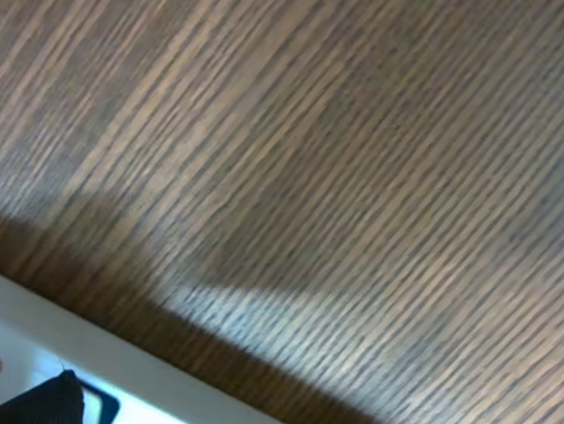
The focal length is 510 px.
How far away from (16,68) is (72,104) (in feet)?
0.052

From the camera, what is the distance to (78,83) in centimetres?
12.4

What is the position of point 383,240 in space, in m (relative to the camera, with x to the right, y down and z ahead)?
(0.024, 0.007, 0.117)

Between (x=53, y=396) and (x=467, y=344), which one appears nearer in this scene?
(x=53, y=396)

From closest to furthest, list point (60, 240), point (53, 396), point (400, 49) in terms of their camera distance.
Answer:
point (53, 396) → point (400, 49) → point (60, 240)

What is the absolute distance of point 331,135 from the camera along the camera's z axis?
0.115 metres

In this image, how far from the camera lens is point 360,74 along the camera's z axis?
4.39 inches

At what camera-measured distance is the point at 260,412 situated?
12.9cm

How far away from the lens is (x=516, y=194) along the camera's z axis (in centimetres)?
11.0

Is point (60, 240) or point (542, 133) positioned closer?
point (542, 133)

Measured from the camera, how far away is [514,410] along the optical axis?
0.389ft

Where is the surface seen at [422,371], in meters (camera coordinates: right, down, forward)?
(0.035, 0.039, 0.121)

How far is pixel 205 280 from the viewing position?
127 mm

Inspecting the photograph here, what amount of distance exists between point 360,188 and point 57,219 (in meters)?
0.076

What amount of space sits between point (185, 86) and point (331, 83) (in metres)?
0.034

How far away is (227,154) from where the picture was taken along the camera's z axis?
12.0 centimetres

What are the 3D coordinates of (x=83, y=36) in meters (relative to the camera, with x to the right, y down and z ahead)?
(-0.045, -0.040, 0.121)

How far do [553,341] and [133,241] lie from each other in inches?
4.10

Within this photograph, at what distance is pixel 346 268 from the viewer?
0.120 meters

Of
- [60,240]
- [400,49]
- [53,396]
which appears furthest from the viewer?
[60,240]

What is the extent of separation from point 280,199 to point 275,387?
4.8 centimetres

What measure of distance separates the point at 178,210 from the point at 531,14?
9.0cm
